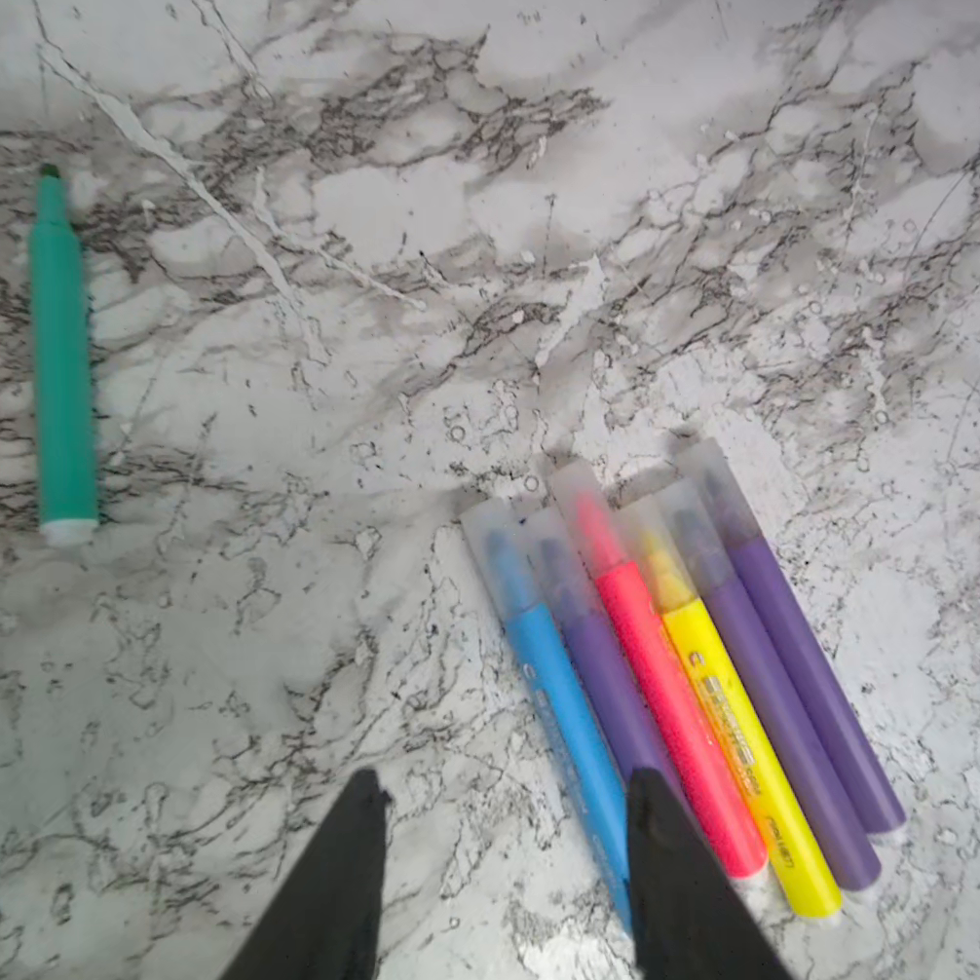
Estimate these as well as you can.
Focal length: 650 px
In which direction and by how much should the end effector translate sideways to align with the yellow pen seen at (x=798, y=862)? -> right 92 millimeters
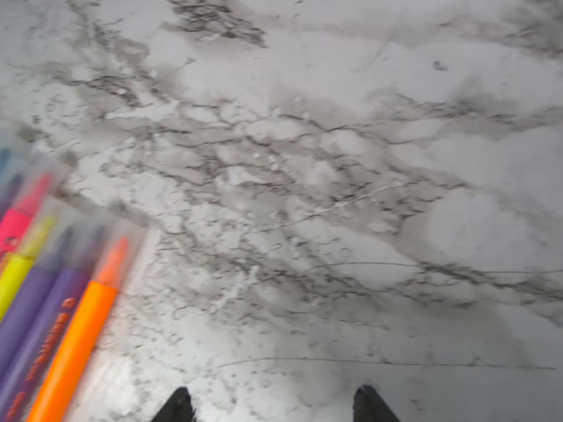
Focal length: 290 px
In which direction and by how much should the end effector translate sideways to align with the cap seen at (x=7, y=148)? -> left 168 millimeters
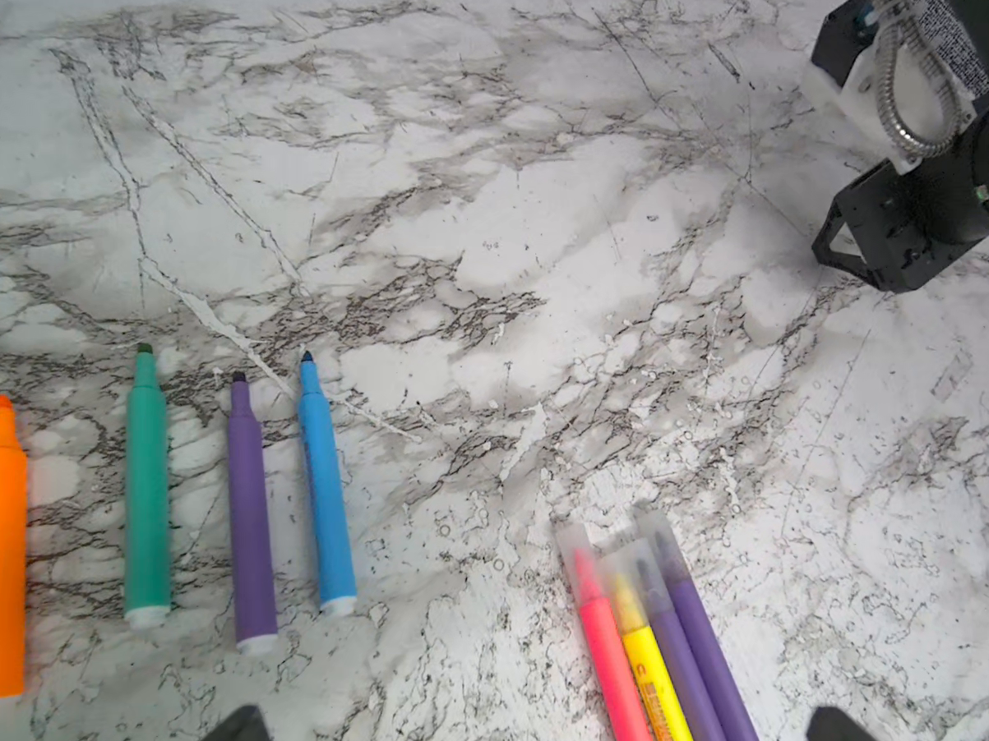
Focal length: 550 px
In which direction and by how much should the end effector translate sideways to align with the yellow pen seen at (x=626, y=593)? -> right 45 millimeters
